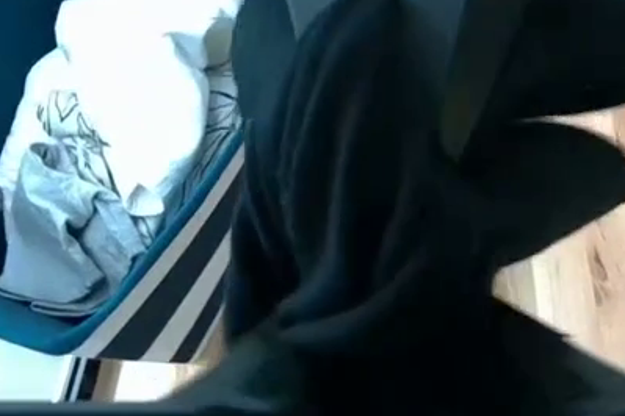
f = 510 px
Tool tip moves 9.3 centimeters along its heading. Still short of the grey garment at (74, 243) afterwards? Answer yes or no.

Yes

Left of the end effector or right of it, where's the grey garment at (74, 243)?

left

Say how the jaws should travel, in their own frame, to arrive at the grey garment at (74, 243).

Left by 19.5 centimeters / down by 7.8 centimeters / forward by 21.5 centimeters

